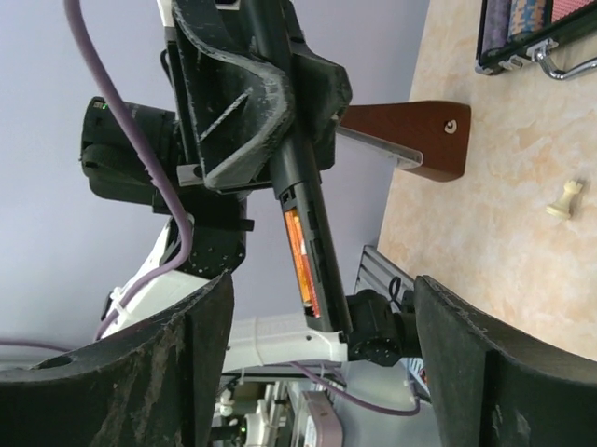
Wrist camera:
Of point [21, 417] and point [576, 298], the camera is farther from point [576, 298].
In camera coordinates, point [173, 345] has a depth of 93 mm.
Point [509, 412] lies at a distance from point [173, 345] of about 70 mm.
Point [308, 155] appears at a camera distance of 161 mm.
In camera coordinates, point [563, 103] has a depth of 397 mm.
